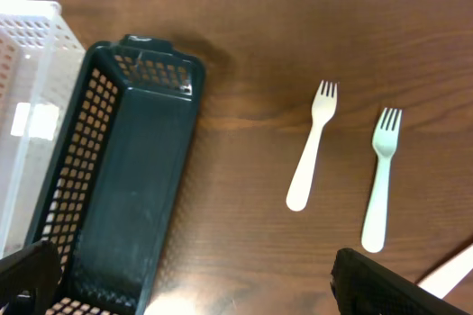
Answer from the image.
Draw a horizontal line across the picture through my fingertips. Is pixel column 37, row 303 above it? no
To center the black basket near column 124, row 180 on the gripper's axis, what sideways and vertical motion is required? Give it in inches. left: 3.4 inches, down: 3.8 inches
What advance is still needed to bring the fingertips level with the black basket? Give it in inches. 9.5 inches
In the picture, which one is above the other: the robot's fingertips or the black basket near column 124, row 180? the black basket near column 124, row 180
